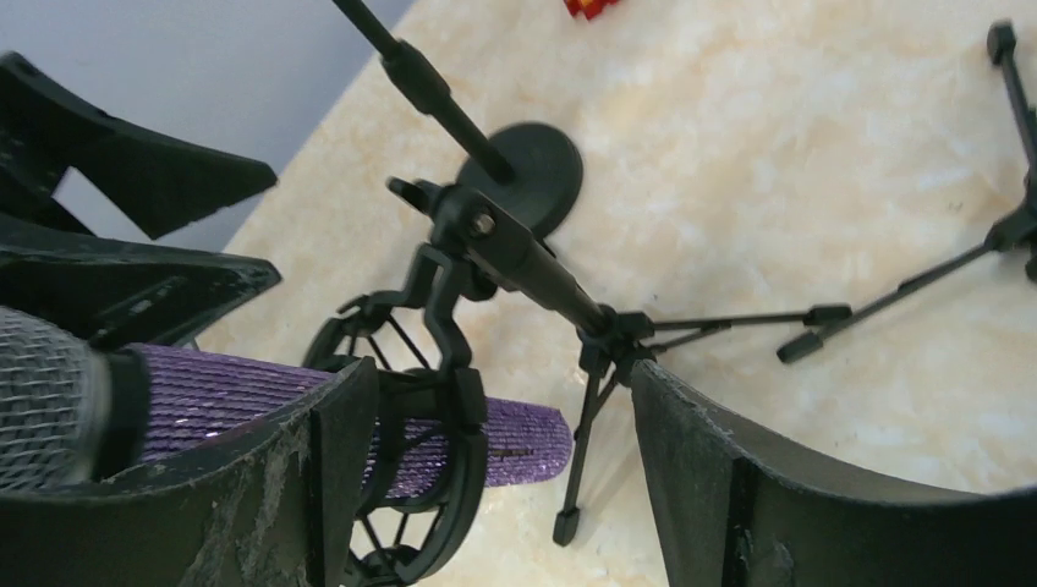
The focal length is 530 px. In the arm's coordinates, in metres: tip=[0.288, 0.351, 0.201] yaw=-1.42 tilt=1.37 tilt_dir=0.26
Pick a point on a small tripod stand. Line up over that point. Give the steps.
Small tripod stand: pixel (1013, 231)
Spot straight below the gripper: (663, 468)
Error right in the picture ≈ 0.172 m
Error up in the picture ≈ 0.078 m
Picture right, in the arm's axes = (cos(yaw), sin(yaw)) = (cos(-1.42), sin(-1.42)) = (0.150, -0.989)
Picture up, in the arm's axes = (-sin(yaw), cos(yaw)) = (0.989, 0.150)
Move = error right * picture right + error up * picture up = 0.172 * (0.150, -0.989) + 0.078 * (0.989, 0.150) = (0.103, -0.158) m
Goal = tip + move = (0.288, 0.351) + (0.103, -0.158) = (0.391, 0.193) m
Length of the move = sqrt(0.103^2 + (-0.158)^2) = 0.189 m
Already lined up (within 0.02 m)? 0.189 >= 0.02, so no
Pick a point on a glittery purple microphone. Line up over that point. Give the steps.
Glittery purple microphone: pixel (214, 390)
Spot straight below the gripper: (663, 468)
Error right in the picture ≈ -0.051 m
Error up in the picture ≈ -0.012 m (as if seen from straight overhead; perspective puts the point's pixel above the landing spot)
Picture right, in the arm's axes = (cos(yaw), sin(yaw)) = (cos(-1.42), sin(-1.42)) = (0.150, -0.989)
Picture up, in the arm's axes = (-sin(yaw), cos(yaw)) = (0.989, 0.150)
Move = error right * picture right + error up * picture up = -0.051 * (0.150, -0.989) + (-0.012) * (0.989, 0.150) = (-0.020, 0.049) m
Goal = tip + move = (0.288, 0.351) + (-0.020, 0.049) = (0.268, 0.400) m
Length of the move = sqrt((-0.020)^2 + 0.049^2) = 0.053 m
Already lined up (within 0.02 m)? 0.053 >= 0.02, so no
